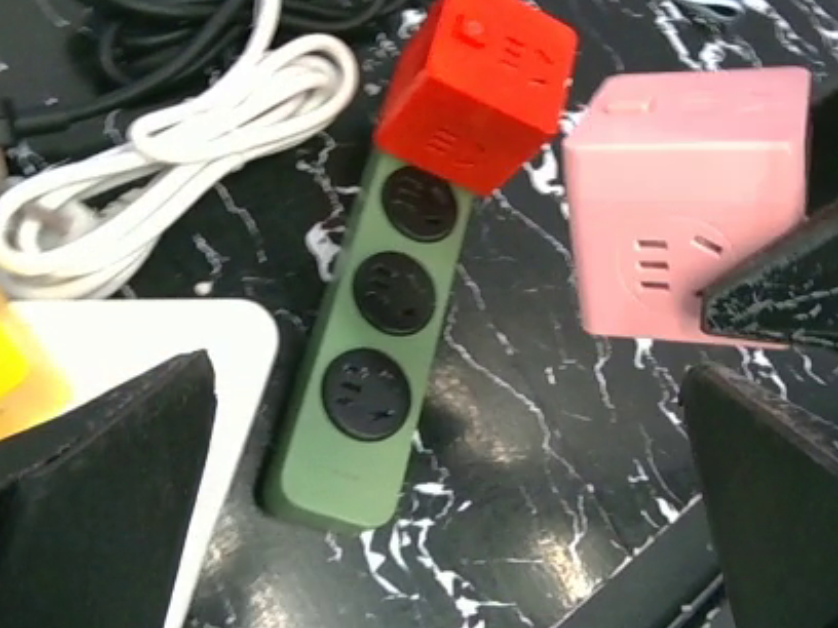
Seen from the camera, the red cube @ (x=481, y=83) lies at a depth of 0.310 metres.
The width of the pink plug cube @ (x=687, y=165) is 0.057 metres.
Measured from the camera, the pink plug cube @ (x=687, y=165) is 0.195 metres away.
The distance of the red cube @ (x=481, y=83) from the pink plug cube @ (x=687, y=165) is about 0.133 metres.
